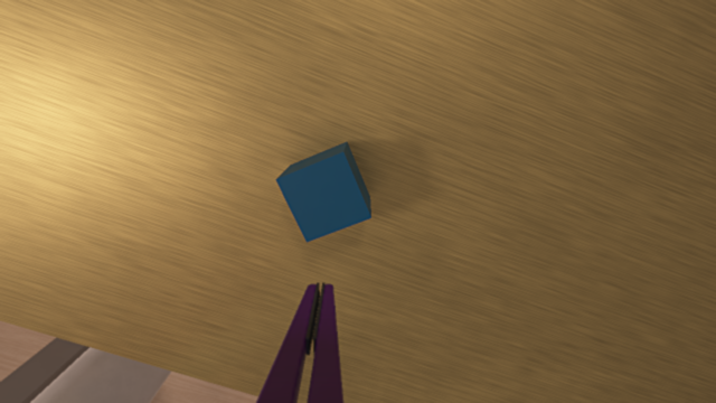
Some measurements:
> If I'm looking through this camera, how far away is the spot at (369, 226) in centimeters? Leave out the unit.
25.8
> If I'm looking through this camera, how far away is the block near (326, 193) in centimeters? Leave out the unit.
20.4
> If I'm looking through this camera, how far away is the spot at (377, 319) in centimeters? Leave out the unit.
28.3
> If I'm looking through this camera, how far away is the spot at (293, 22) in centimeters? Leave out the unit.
21.6
